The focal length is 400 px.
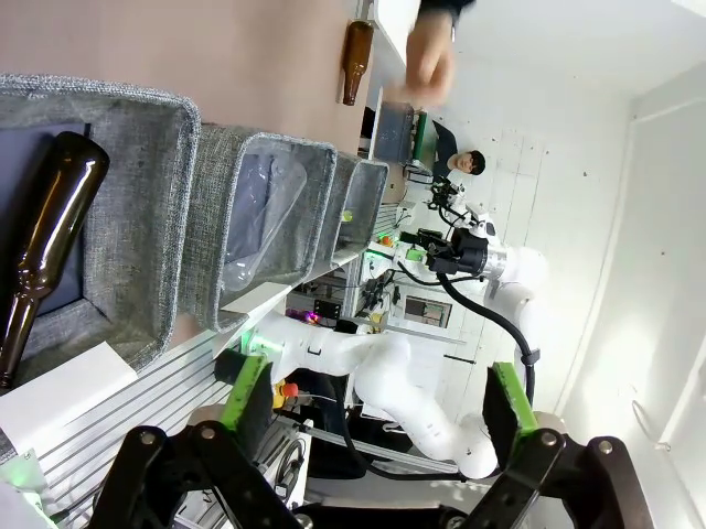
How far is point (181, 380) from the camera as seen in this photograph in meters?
0.718

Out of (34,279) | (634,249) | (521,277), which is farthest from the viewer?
(634,249)

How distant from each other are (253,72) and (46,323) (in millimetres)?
417

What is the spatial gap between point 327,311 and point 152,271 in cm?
182.6

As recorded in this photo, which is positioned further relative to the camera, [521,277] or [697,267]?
[697,267]

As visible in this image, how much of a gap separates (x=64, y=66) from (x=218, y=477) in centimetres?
33.3

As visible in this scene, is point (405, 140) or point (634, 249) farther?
point (634, 249)

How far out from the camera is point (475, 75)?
3.238 meters

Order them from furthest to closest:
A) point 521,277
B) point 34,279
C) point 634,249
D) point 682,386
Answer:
1. point 634,249
2. point 682,386
3. point 521,277
4. point 34,279

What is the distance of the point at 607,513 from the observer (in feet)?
0.230

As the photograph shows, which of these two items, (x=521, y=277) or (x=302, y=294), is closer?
(x=521, y=277)

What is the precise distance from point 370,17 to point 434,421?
1048 millimetres

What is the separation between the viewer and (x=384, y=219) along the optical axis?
94.32 inches

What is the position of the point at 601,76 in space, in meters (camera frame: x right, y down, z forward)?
(2.191, -1.709, 2.748)

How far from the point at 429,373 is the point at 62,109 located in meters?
2.060

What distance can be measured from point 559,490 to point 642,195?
12.130 ft

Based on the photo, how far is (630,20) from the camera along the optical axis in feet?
6.192

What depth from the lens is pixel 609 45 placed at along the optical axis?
7.516 feet

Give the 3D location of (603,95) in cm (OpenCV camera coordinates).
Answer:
(233.8, -163.3, 295.9)

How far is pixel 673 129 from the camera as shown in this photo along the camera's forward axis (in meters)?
2.318

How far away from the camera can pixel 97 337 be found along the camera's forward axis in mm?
317

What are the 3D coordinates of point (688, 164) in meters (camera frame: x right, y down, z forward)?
(2.501, -0.787, 2.142)

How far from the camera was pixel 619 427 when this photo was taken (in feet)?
8.304
